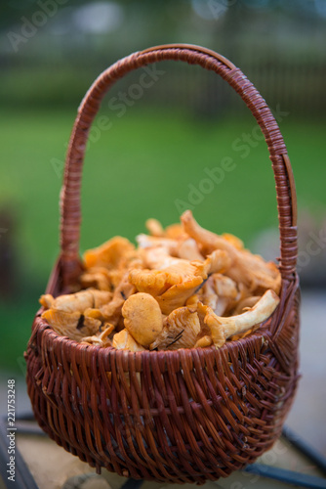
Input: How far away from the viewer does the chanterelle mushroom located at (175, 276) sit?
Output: It's roughly 51.7 centimeters from the lens.
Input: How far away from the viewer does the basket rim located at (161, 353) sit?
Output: It's roughly 47.4 centimeters from the lens.
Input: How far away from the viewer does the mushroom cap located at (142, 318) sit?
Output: It's roughly 49.9 centimeters from the lens.
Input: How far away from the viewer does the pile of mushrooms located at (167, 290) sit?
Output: It's roughly 51.8 centimeters from the lens.
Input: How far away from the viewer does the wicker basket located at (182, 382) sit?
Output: It's roughly 47.8 centimeters from the lens.
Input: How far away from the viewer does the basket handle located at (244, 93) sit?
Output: It's roughly 52.2 centimeters from the lens.
